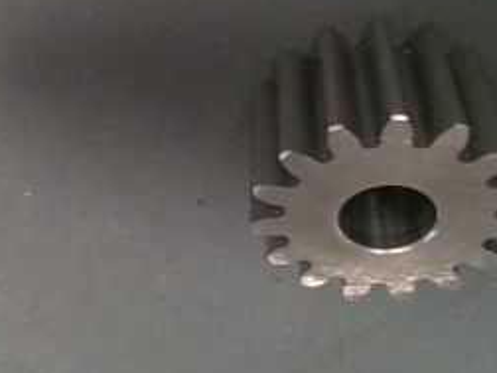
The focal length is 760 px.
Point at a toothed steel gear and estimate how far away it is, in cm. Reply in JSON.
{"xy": [391, 182], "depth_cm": 11.5}
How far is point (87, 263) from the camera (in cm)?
17.3
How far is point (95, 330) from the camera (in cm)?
18.8
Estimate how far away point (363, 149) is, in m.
0.111
